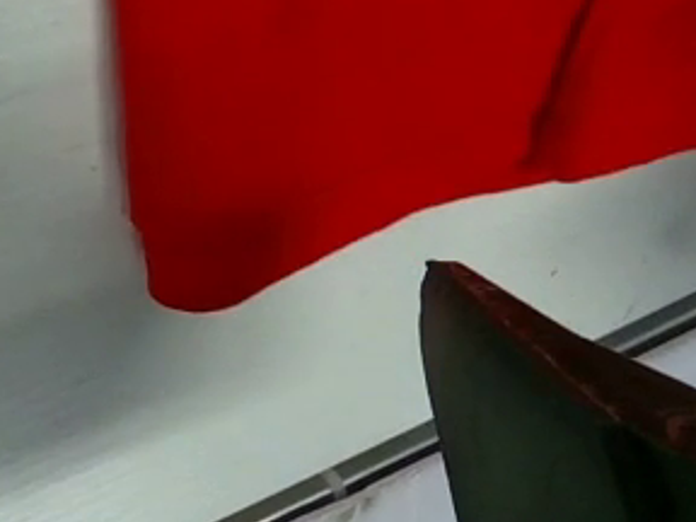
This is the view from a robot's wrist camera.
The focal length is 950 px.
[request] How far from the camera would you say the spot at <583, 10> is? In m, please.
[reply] approximately 0.218 m
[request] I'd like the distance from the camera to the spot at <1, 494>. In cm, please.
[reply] approximately 20.1 cm
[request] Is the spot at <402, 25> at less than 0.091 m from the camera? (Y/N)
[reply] N
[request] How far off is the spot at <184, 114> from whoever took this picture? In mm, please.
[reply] approximately 169 mm
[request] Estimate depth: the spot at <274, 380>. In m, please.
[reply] approximately 0.232 m
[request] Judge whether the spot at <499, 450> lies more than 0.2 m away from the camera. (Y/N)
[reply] N
